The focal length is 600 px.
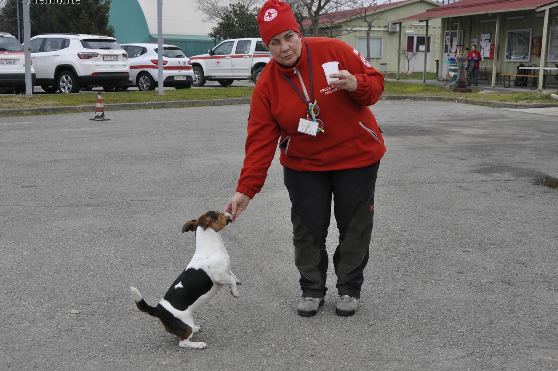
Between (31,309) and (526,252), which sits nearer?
(31,309)

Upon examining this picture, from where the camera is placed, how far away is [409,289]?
4.24 meters

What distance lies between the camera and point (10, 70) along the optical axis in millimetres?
16823

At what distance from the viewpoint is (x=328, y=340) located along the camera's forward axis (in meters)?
3.48

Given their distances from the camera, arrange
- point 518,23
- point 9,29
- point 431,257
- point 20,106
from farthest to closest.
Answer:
point 9,29
point 518,23
point 20,106
point 431,257

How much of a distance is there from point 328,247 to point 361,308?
4.37 ft

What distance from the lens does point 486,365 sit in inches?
126

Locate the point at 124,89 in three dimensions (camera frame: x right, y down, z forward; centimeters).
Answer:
(-563, -349, 2181)

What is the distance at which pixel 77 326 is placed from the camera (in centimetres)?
363

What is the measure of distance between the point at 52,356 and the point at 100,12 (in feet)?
126

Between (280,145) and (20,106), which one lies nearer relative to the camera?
(280,145)

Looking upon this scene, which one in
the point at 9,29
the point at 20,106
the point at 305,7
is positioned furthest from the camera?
the point at 9,29

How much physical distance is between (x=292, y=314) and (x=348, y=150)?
1090 millimetres

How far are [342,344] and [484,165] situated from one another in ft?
19.6

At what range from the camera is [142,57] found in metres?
20.9

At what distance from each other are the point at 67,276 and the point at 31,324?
0.80 metres

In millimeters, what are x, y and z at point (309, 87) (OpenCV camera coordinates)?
(181, -581, 3576)

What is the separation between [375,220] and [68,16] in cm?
3682

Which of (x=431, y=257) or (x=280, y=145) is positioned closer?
(x=280, y=145)

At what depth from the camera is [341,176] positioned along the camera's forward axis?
12.2ft

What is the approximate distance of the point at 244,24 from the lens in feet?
128

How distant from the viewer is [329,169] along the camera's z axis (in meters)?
3.69

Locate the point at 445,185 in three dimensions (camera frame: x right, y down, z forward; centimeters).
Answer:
(204, 0, 747)
